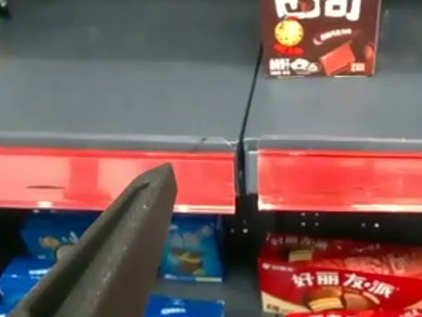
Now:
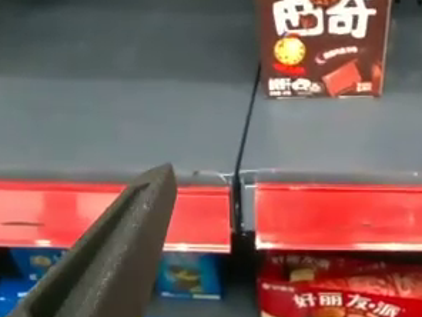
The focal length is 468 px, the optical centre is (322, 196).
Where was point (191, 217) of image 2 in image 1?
[198, 180]
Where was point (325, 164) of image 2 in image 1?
[322, 133]
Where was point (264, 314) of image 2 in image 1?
[264, 294]
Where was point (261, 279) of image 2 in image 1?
[261, 259]
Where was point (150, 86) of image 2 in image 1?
[159, 66]
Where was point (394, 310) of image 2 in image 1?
[388, 289]
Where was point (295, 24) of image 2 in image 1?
[294, 8]
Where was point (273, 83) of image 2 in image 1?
[273, 63]
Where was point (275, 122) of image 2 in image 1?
[276, 99]
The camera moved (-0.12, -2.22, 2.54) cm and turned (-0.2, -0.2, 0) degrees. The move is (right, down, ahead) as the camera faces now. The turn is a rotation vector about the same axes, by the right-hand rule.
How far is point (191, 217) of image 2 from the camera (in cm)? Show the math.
In image 1: (198, 180)
Lens distortion: small
Corrected for the turn = (198, 180) rotated by (0.2, 0.2, 0) degrees = (200, 178)
Disparity in y = 178 - 217 = -39 px
Pixels from centre = 178 - 196 = -18 px
Depth = (focal length · move down - pixels from centre · move ahead) / disparity = (468 · (-2.22) - (-18) · 2.54) / (-39) = (-1038.96 - (-45.72)) / (-39) = -993.24 / (-39) = 25.5 cm
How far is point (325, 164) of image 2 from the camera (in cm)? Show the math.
In image 1: (322, 133)
Lens distortion: small
Corrected for the turn = (322, 133) rotated by (0.2, 0.2, 0) degrees = (324, 131)
Disparity in y = 131 - 164 = -33 px
Pixels from centre = 131 - 196 = -65 px
Depth = (focal length · move down - pixels from centre · move ahead) / disparity = (468 · (-2.22) - (-65) · 2.54) / (-33) = (-1038.96 - (-165.1)) / (-33) = -873.86 / (-33) = 26.5 cm
